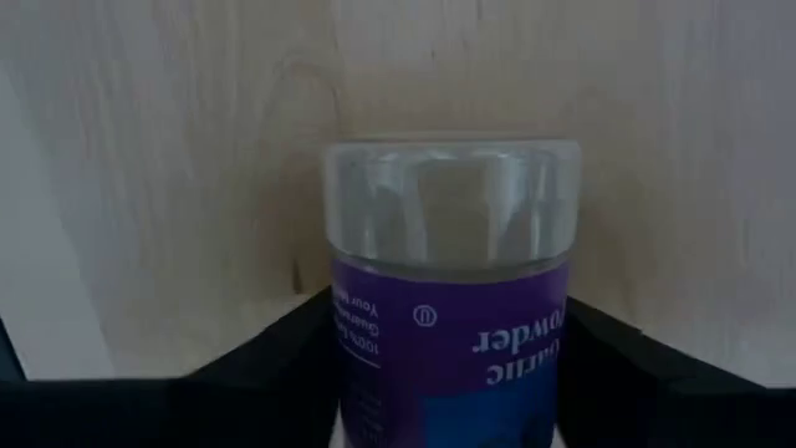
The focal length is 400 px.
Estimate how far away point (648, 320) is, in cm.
10.8
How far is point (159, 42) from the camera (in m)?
0.096
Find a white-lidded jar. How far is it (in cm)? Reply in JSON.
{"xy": [452, 210], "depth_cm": 6.5}
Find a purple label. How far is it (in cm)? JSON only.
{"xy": [449, 344], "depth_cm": 6.6}
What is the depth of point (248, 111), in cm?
10.0
